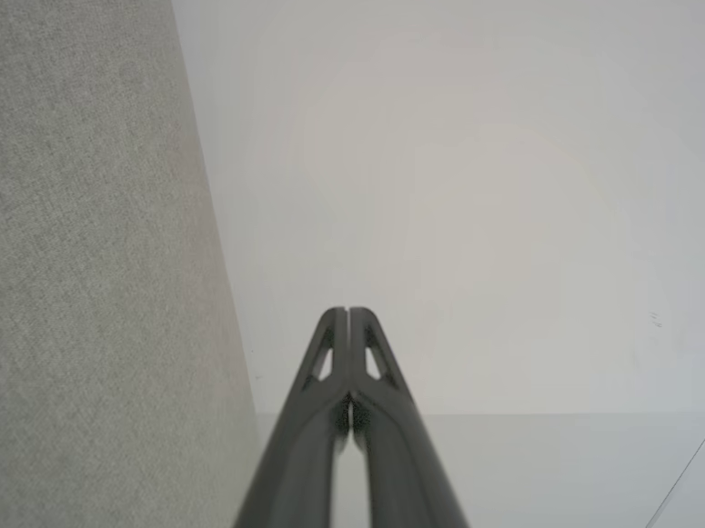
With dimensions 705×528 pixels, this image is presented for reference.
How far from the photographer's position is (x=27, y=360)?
158 mm

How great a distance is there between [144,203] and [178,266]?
0.178ft

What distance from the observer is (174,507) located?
266 mm

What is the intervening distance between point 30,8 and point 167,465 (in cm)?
24.1

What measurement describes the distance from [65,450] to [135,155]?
5.74 inches

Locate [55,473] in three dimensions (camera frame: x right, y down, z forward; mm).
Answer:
(-120, 85, 173)

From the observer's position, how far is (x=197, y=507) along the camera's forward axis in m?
0.298

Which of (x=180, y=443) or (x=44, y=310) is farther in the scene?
(x=180, y=443)

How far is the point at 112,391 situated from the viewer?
8.17 inches

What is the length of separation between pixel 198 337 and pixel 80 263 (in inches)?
5.10

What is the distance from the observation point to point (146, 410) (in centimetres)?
23.7

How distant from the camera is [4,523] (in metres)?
0.149

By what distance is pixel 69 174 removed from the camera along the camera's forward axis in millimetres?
179

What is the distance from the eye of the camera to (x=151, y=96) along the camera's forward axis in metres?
0.247

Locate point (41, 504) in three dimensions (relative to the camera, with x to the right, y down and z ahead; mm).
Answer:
(-121, 94, 166)

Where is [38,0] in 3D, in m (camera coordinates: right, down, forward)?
(-0.124, -0.103, 0.159)

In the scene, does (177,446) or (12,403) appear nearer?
(12,403)

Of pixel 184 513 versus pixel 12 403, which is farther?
pixel 184 513

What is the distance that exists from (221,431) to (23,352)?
0.211 meters

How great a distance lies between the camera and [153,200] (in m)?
0.247

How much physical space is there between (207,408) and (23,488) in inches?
6.35
